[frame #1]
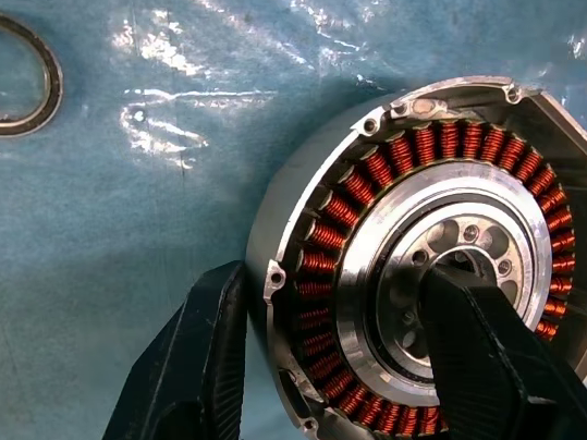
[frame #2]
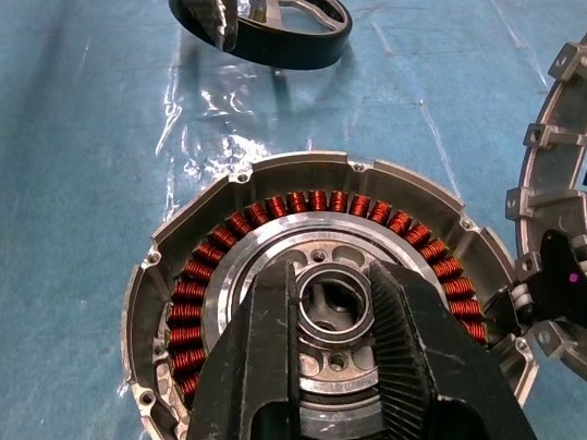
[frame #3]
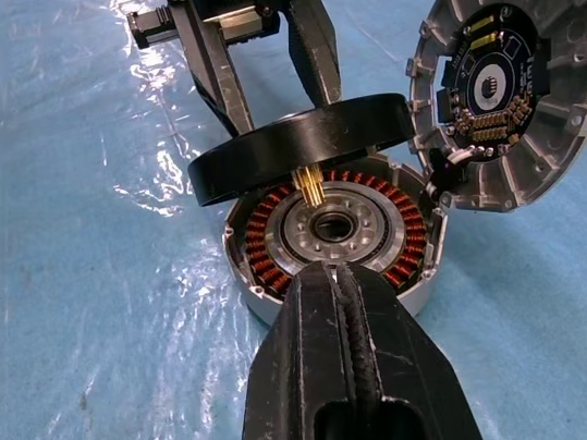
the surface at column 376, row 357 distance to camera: 6.5 centimetres.
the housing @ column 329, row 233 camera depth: 18.8 centimetres.
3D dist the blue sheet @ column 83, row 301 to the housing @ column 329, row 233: 12.2 centimetres.
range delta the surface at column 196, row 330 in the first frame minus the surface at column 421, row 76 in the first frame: -4.5 centimetres.
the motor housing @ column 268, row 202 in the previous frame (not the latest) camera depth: 12.7 centimetres.
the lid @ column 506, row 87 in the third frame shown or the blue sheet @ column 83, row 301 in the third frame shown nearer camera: The lid.
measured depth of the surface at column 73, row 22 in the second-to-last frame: 22.6 centimetres.
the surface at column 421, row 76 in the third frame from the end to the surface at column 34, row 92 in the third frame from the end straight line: 9.2 centimetres.
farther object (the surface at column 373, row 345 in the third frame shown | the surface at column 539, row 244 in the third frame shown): The surface at column 539, row 244 in the third frame shown.
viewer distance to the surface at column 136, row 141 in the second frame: 17.4 centimetres.
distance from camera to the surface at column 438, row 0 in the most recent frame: 17.3 centimetres.
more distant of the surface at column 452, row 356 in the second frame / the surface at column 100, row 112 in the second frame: The surface at column 100, row 112 in the second frame.
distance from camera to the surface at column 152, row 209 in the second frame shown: 15.3 centimetres.
